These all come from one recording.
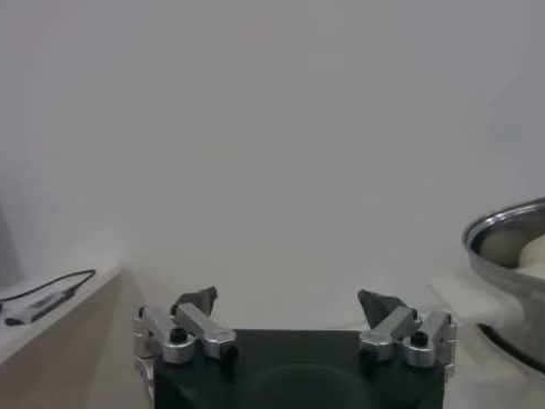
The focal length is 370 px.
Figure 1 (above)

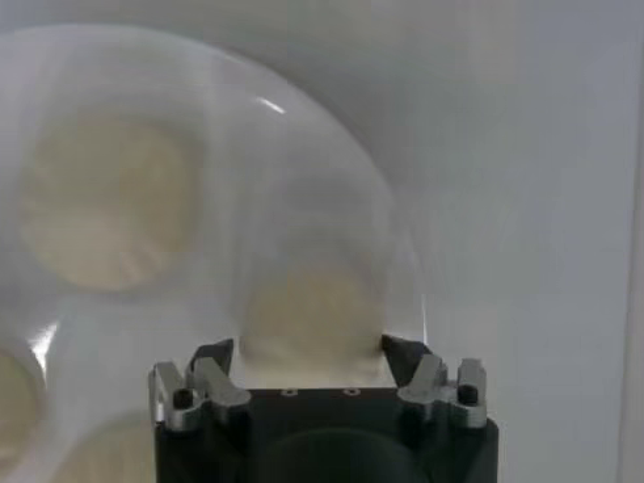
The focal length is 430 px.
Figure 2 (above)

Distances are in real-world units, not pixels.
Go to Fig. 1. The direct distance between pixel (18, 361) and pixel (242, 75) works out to 69.6 centimetres.
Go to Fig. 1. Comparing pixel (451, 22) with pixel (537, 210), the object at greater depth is pixel (451, 22).
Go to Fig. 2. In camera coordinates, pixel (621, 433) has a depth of 34.1 centimetres.
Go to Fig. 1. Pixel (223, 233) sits 64.6 centimetres from the camera.
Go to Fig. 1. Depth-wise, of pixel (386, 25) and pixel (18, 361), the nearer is pixel (386, 25).
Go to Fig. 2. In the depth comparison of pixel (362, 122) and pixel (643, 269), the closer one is pixel (362, 122).
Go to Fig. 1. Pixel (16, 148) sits 63.4 centimetres from the camera.
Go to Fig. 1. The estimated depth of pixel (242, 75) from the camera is 59.9 centimetres.
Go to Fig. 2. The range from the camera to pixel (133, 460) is 21.6 centimetres.
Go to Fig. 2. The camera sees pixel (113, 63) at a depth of 19.0 centimetres.
